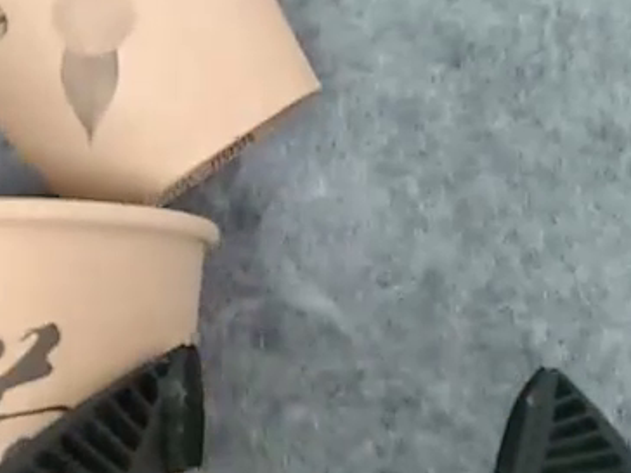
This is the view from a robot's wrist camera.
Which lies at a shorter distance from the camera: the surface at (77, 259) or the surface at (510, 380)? The surface at (77, 259).
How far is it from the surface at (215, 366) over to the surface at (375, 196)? 0.055 m.
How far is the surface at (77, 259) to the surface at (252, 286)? 0.073 m.
